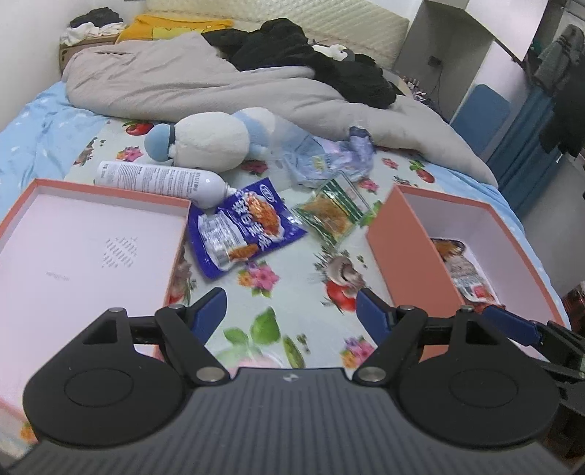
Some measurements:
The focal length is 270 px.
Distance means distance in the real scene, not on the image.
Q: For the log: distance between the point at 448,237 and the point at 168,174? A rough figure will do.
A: 581 millimeters or so.
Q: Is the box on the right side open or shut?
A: Open at the top
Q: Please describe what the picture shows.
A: Seen past a black gripper, a bed with a flower-patterned sheet holds two packets, a white and blue plush-like item, a patterned white cylinder and rumpled fabrics, with an open box on each side.
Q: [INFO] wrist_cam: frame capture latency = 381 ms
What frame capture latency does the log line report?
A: The log line reports a frame capture latency of 381 ms.
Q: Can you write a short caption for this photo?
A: A robot gripper hovers over a bed with snack packets laid out between two open boxes.
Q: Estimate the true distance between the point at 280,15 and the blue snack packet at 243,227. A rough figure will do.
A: It comes to 1707 millimeters.
